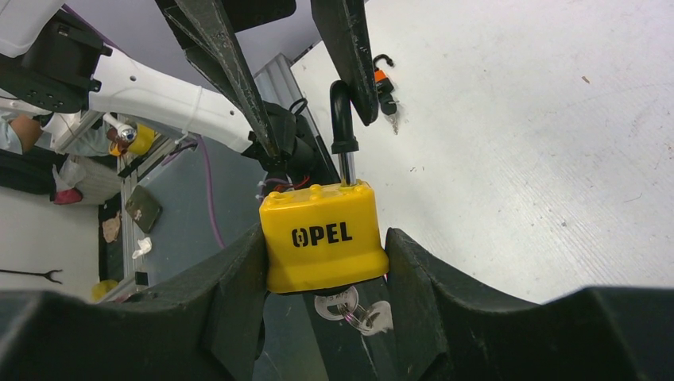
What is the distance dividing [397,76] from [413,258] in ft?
1.716

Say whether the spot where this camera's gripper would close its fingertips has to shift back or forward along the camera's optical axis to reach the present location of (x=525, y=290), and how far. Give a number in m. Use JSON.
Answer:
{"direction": "forward", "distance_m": 0.240}

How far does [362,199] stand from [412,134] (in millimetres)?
425

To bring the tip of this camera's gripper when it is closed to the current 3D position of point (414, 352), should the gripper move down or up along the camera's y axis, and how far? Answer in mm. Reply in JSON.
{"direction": "down", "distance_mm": 28}

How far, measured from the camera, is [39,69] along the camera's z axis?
13.60 inches

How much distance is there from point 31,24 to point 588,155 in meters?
0.575

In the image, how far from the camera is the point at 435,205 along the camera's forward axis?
474 millimetres

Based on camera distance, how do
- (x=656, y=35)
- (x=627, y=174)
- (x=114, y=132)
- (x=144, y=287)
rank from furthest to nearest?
(x=114, y=132) > (x=144, y=287) > (x=656, y=35) > (x=627, y=174)

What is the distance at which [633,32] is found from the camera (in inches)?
16.21

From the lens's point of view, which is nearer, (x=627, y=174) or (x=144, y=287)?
(x=627, y=174)

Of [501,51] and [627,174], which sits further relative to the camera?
[501,51]

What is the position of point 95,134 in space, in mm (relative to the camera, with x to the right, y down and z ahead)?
(-880, -205, 1258)

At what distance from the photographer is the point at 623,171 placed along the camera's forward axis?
0.375 m

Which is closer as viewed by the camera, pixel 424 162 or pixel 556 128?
pixel 556 128

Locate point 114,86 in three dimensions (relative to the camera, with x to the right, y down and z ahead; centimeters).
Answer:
(-25.3, -11.9, 39.3)

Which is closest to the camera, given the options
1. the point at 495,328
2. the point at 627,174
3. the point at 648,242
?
the point at 495,328

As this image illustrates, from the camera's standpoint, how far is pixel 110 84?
0.390m

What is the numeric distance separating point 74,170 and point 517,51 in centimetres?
249.5

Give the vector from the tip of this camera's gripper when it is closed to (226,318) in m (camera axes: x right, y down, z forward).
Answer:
(-0.024, 0.014, -0.064)

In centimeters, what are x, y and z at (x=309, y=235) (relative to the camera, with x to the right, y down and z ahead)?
(-0.9, 1.7, 12.6)

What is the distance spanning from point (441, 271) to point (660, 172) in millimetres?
413

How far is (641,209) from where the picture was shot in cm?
35.7

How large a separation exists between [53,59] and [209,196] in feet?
1.335

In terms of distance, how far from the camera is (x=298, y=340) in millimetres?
519

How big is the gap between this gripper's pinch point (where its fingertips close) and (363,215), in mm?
27

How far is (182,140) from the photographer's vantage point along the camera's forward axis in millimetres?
811

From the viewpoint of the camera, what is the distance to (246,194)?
67.5 centimetres
